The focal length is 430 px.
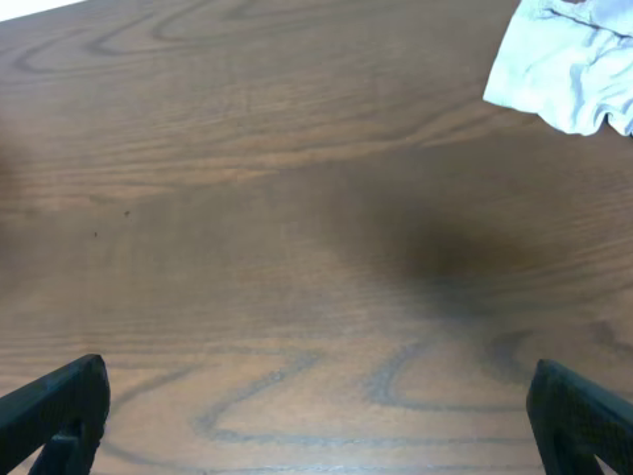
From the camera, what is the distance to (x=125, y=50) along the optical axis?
1.778ft

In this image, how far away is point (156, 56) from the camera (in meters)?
0.526

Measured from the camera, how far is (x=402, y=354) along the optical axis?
33.0 cm

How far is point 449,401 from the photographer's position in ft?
1.019

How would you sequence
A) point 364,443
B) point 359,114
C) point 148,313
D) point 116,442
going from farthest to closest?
point 359,114 > point 148,313 > point 116,442 > point 364,443

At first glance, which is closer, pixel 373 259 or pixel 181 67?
pixel 373 259

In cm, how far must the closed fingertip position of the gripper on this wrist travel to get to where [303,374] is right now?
25.5

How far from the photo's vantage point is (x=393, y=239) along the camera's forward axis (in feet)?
1.211

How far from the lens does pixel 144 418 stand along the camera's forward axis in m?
0.350

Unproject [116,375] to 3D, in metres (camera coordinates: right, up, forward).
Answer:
(-0.173, -0.119, 0.370)

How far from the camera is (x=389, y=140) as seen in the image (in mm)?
411

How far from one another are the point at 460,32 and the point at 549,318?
306 millimetres

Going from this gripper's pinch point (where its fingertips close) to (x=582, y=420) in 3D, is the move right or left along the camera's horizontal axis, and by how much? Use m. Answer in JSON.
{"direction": "right", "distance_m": 0.048}

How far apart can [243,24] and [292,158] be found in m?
0.215

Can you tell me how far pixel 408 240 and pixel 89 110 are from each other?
411 mm

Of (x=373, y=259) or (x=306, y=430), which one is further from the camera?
(x=373, y=259)

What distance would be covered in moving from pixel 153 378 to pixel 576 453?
13.64 inches

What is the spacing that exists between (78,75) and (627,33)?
1.984ft

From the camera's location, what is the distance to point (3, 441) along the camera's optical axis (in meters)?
0.066

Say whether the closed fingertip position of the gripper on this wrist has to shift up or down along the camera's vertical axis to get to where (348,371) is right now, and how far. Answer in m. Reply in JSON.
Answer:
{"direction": "down", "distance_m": 0.069}

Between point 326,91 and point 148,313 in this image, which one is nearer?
point 148,313

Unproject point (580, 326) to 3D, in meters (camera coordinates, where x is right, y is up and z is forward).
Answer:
(0.195, -0.066, 0.313)

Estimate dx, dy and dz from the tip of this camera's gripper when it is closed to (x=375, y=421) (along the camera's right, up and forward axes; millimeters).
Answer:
(43, -101, 220)

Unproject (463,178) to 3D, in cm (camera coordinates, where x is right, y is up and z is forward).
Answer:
(13.1, 5.2, 37.9)

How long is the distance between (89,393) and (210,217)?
33.5cm

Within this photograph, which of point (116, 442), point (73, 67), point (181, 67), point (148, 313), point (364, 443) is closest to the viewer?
point (364, 443)

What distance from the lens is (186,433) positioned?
1.112ft
